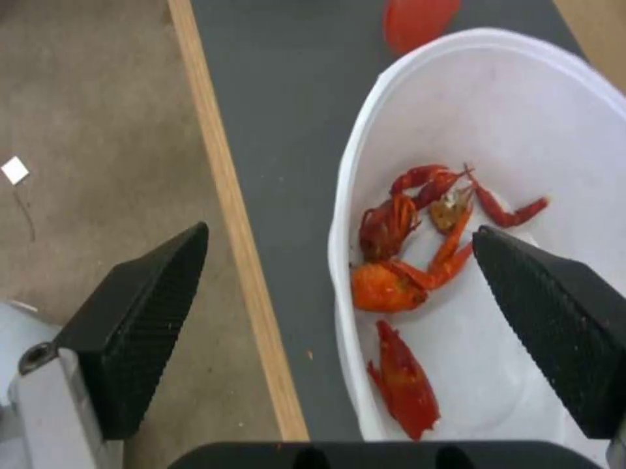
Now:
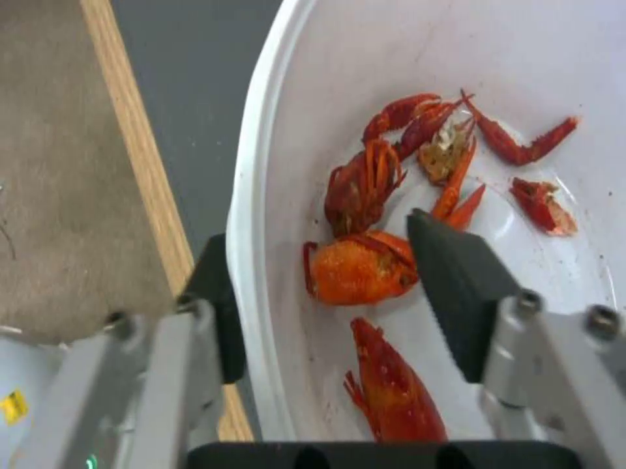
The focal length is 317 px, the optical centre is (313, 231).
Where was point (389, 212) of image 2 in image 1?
[405, 248]
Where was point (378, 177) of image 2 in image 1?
[402, 221]
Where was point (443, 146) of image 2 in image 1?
[449, 205]
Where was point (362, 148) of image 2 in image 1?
[388, 197]
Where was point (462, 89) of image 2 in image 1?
[465, 164]
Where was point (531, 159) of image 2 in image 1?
[514, 224]
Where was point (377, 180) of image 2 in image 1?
[401, 223]
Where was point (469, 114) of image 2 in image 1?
[469, 183]
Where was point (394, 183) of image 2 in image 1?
[411, 227]
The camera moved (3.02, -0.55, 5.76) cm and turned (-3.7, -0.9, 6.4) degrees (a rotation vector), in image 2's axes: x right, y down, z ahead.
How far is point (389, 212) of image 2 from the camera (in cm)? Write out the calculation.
In image 1: (405, 248)
Lens distortion: small
Without the rotation = (405, 248) rotated by (3.7, 0.9, -6.4) degrees = (411, 217)
Shift in x = 411 - 389 = 22 px
Pixels from centre = 411 - 313 = 98 px
Depth = (focal length * move right - pixels from centre * move ahead) / shift = (317 * 3.02 - 98 * 5.76) / 22 = (957.34 - 564.48) / 22 = 392.86 / 22 = 17.9 cm
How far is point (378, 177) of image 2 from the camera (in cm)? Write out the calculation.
In image 1: (402, 221)
Lens distortion: small, but non-square pixels can throw off triangulation
Depth by eye: about 15.9 cm
